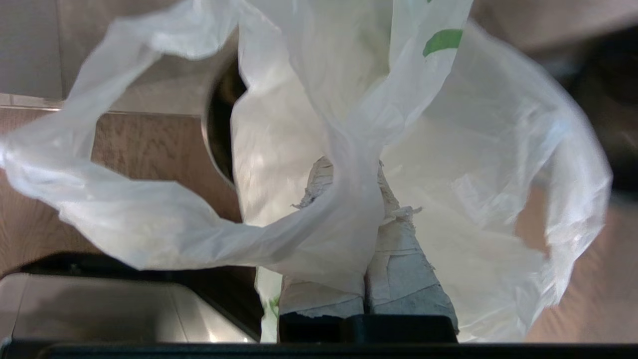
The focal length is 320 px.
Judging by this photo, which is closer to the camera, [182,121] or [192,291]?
[192,291]

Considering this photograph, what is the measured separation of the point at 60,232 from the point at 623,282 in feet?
4.037

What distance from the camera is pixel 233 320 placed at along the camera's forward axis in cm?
44.6

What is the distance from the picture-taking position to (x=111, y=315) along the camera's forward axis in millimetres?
435

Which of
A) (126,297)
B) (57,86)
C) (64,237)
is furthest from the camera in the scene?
(64,237)

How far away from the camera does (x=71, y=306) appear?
1.421 feet

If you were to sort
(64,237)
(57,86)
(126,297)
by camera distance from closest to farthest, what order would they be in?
(126,297) → (57,86) → (64,237)

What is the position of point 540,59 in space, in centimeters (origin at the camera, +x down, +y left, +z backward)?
(-24.5, -44.2, -63.8)

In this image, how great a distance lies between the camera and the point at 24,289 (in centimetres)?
43.1

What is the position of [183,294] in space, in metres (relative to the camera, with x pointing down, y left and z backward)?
(0.156, 0.187, -0.437)

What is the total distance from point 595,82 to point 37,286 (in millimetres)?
1027

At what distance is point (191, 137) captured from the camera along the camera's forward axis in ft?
2.129

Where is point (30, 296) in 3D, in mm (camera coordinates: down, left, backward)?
(156, 392, -431)

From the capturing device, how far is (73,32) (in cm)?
61.3

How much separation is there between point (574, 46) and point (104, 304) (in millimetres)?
937

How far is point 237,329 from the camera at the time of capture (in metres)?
0.438

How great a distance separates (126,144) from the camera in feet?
2.126

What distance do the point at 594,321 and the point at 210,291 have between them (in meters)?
0.808

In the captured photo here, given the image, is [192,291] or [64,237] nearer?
[192,291]

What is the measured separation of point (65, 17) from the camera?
599 mm

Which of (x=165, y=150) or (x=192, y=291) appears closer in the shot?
(x=192, y=291)

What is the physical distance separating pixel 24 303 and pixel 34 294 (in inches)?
0.71

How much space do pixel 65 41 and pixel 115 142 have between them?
20.4 centimetres
